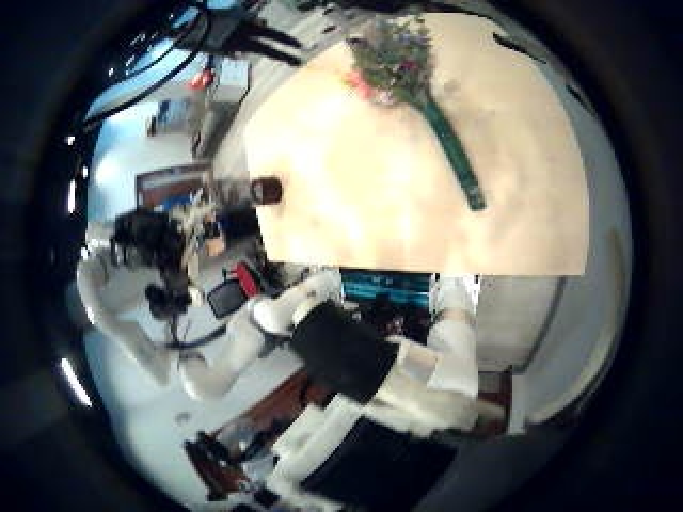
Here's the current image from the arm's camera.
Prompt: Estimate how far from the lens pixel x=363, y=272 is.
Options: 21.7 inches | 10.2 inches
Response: 21.7 inches

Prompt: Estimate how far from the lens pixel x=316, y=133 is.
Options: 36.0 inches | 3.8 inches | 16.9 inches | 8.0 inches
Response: 16.9 inches

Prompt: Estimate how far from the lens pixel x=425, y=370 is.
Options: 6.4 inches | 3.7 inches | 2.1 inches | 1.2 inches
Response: 6.4 inches

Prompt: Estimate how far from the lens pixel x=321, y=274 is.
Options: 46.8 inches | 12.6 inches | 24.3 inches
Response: 24.3 inches

